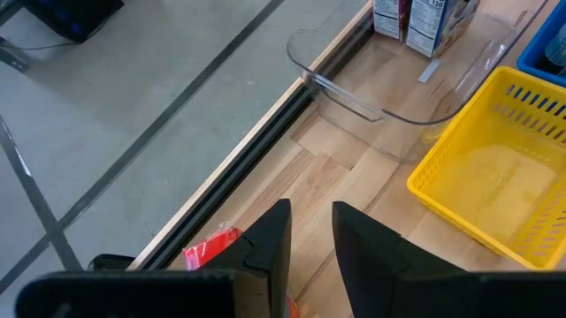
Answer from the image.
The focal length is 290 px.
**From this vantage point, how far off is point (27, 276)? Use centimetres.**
Point (27, 276) sits about 140.1 centimetres away.

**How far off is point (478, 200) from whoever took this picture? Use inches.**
It's about 10.8 inches away.

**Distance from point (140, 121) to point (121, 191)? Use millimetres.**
That's roughly 411 millimetres.

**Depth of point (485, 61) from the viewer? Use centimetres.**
It's 32.7 centimetres away.

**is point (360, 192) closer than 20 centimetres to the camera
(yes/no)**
No.

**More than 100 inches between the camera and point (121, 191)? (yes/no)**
No.

